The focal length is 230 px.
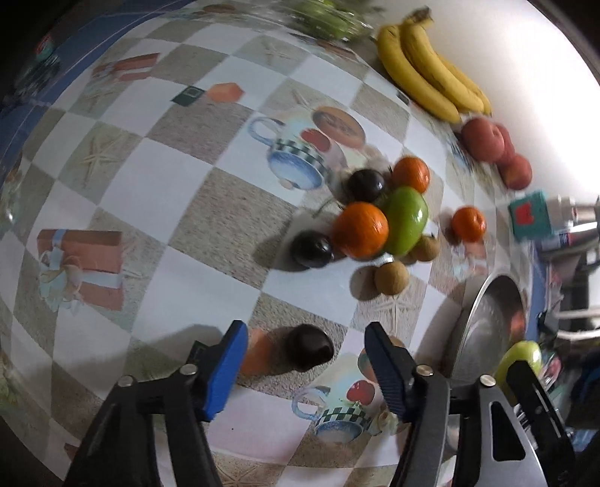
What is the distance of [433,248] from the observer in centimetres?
16.7

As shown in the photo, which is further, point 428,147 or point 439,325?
point 428,147

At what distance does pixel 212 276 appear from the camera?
132 mm

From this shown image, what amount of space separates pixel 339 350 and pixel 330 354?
0.091 feet

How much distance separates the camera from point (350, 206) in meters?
0.140

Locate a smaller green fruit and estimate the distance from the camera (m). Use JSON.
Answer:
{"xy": [407, 220], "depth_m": 0.148}

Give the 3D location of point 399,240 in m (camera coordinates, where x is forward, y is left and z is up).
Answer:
(0.151, -0.067, 0.016)

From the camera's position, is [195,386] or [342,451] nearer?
[195,386]

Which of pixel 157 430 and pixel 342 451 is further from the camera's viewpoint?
pixel 342 451

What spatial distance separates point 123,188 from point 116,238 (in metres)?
0.036

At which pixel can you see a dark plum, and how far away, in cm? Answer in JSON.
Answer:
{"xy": [309, 351], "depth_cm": 12.4}

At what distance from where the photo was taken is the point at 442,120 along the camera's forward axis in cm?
24.8

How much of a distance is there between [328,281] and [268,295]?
0.139 ft

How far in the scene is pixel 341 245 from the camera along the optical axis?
14.5 centimetres

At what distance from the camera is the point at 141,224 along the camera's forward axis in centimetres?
12.0

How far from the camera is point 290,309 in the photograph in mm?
146

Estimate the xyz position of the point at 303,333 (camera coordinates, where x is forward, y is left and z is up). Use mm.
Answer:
(129, 0, -40)

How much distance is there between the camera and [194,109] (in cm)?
13.7

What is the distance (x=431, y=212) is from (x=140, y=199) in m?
0.250
